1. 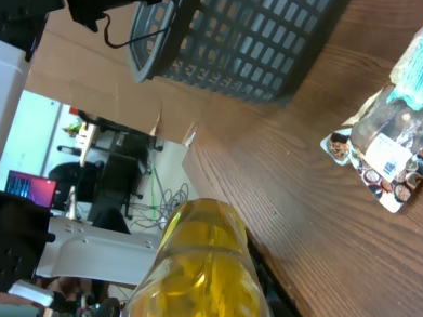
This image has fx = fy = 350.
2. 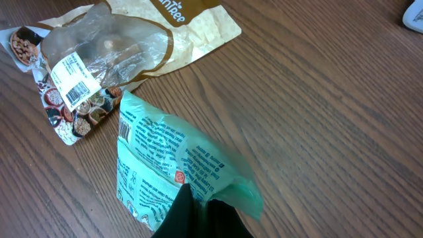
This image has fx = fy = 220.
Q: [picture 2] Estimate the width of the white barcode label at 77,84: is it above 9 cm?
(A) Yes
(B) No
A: (B)
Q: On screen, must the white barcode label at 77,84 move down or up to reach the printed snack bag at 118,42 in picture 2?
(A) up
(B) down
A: (A)
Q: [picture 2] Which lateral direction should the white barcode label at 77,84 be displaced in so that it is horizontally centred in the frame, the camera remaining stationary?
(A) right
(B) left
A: (A)
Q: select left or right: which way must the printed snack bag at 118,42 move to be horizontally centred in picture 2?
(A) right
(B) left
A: (A)
